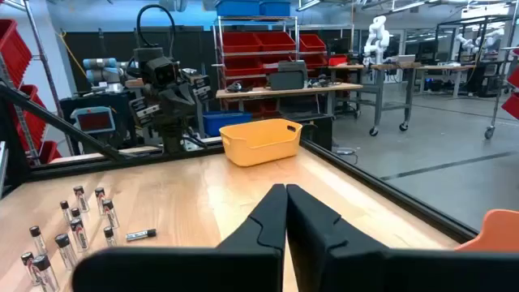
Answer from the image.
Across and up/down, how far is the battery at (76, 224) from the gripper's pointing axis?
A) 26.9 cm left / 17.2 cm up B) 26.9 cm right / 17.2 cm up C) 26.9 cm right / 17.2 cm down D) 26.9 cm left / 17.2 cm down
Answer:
D
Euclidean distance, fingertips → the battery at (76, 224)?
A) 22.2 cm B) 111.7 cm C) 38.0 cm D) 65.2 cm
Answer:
C
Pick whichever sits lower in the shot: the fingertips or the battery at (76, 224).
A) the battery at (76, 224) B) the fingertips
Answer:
A
